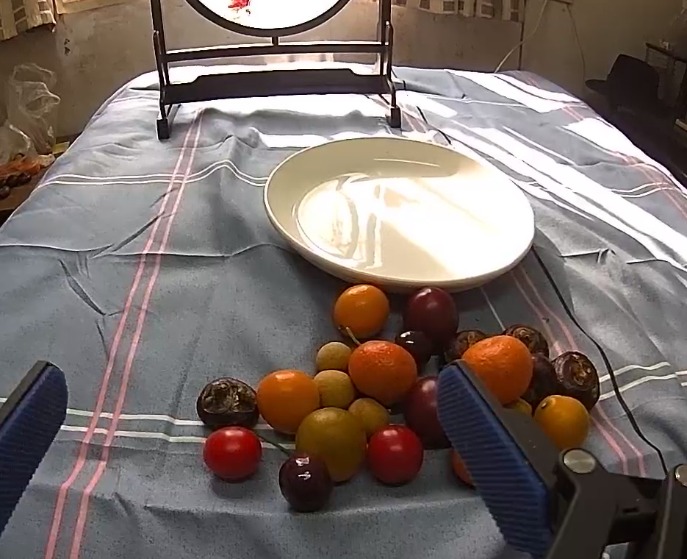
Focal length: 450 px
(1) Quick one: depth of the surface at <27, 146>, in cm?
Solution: 98 centimetres
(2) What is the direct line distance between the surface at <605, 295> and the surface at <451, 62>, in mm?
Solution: 1177 millimetres
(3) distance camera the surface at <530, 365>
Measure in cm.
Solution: 25 centimetres
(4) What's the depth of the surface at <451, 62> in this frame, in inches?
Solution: 51 inches
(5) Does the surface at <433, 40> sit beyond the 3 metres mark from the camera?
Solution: no
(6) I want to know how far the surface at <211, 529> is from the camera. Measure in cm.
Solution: 19 centimetres
